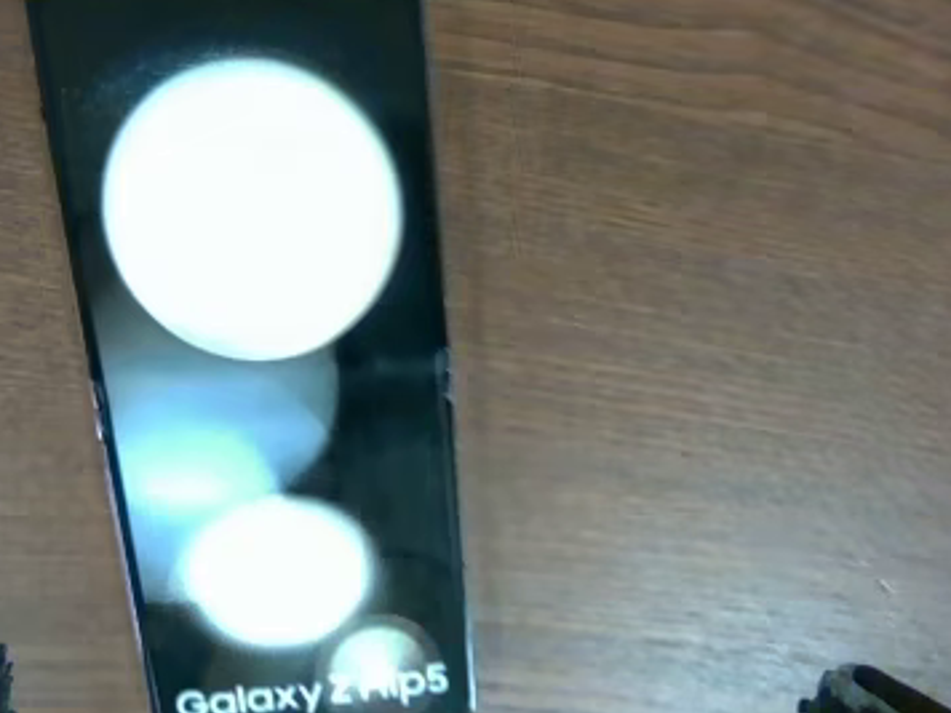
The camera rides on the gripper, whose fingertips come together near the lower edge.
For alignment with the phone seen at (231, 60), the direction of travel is left.
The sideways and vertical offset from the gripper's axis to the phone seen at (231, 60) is 3.4 centimetres to the left and 5.9 centimetres up.
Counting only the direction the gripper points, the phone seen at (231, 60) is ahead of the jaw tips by 9.6 centimetres.
